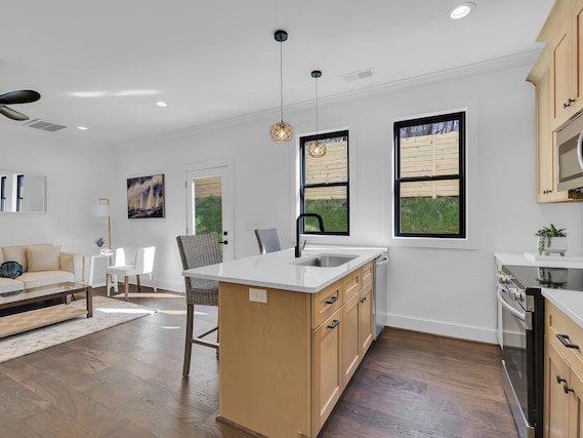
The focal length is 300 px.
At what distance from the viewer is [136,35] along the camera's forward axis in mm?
2470

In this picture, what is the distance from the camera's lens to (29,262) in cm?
462

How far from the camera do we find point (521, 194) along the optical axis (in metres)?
2.92

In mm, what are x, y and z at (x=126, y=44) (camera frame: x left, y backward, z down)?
(1426, -2600, -1505)

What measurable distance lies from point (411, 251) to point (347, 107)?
6.24 ft

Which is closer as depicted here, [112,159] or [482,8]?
[482,8]

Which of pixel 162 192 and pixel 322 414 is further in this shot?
pixel 162 192

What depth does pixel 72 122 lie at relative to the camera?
4654mm

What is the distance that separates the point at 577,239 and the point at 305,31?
2.97 meters

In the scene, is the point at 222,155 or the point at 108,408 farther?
the point at 222,155

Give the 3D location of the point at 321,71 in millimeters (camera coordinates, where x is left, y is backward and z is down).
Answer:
(-306, -3123, -1526)

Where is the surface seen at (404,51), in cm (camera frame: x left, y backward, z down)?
(-103, -277, -153)

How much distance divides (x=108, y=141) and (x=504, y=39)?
20.4 ft

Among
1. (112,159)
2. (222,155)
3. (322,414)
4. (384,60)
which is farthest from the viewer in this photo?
(112,159)

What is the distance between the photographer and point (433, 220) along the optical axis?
3.39 meters

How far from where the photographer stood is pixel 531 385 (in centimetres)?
154

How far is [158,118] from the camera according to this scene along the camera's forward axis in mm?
4548

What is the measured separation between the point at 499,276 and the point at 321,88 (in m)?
2.63

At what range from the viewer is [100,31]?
2.41m

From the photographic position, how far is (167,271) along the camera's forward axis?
5.40m

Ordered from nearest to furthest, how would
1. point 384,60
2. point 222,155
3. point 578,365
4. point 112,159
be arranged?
point 578,365
point 384,60
point 222,155
point 112,159

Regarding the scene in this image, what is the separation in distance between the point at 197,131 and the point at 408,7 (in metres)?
3.72

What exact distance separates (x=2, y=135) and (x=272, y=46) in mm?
4787
